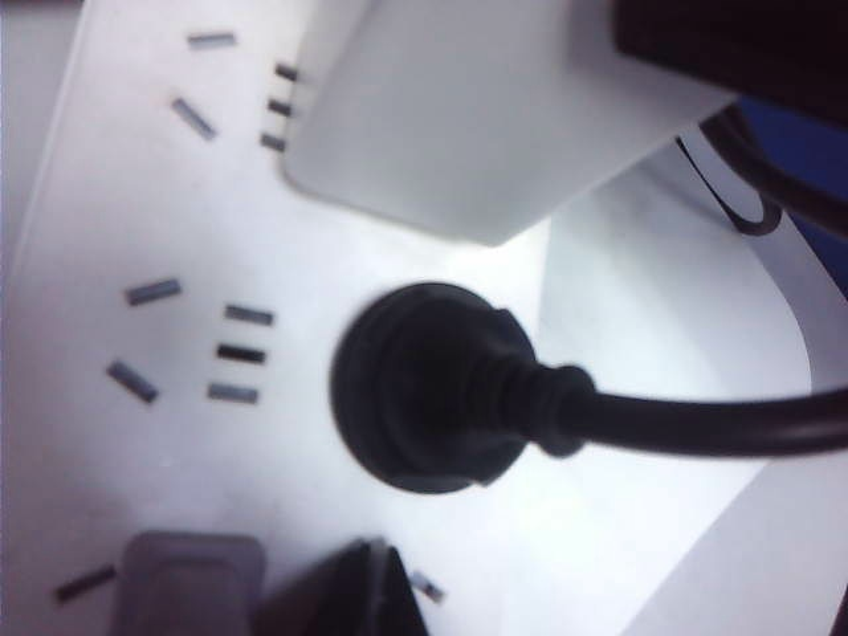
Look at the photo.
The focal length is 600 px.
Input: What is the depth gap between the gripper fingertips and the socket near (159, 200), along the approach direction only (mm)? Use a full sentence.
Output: Along the tool axis, the socket near (159, 200) sits beyond the tool tip by 30 mm.
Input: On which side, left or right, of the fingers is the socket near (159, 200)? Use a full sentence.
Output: Relative to my fingers, the socket near (159, 200) is on my left.
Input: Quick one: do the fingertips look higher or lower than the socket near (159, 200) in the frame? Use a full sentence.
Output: In the frame, the fingertips appear lower than the socket near (159, 200).
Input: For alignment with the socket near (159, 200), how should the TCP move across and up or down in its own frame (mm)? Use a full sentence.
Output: The sideways and vertical offset from the gripper's axis to the socket near (159, 200) is 36 mm to the left and 49 mm up.
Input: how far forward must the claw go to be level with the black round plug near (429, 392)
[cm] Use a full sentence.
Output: In the pointing direction, the distance still to close between the jaws and the black round plug near (429, 392) is 1.4 cm.
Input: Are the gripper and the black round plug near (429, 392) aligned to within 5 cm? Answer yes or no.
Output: yes
